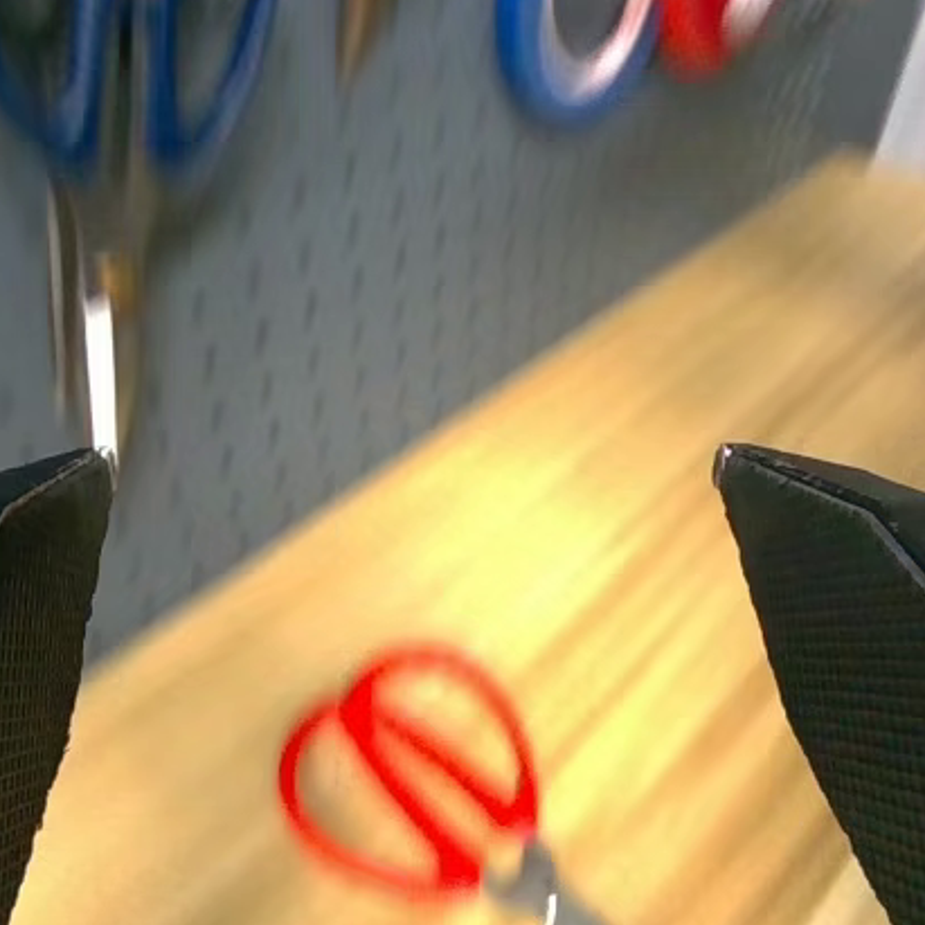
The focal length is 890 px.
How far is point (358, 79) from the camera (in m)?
0.303
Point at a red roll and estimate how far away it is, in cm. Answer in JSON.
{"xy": [698, 23], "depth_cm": 40.1}
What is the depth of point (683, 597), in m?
0.357
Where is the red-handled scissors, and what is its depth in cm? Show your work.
Pixel: (372, 725)
Opposite edges: (327, 859), (533, 776)
Size in pixels = sqrt((533 - 327)^2 + (859 - 776)^2) = 222 px
Real size ≈ 7.6 cm
Distance from the camera = focal length * real size / size in pixels = 890 * 7.6 / 222 = 30.5 cm
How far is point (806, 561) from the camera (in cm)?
8.6
